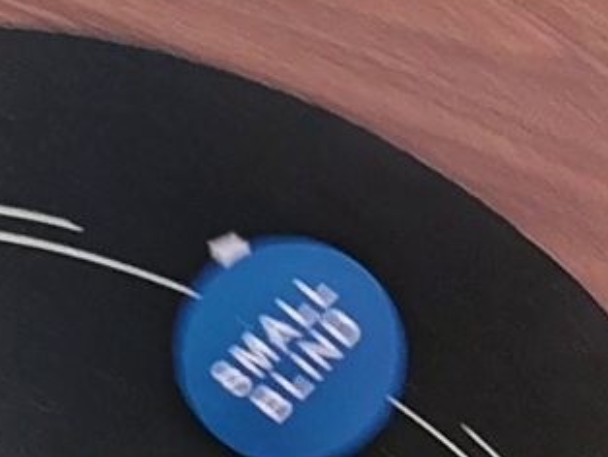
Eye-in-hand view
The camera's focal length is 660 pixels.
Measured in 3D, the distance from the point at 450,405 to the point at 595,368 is 4.1 cm.
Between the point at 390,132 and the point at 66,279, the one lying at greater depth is the point at 390,132.
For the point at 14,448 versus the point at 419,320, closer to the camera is the point at 14,448.
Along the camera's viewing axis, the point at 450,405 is 14.5 cm out.
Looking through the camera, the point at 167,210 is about 14.4 cm away.
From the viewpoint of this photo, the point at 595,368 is 15.2 cm away.
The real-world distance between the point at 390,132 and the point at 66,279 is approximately 8.3 cm.
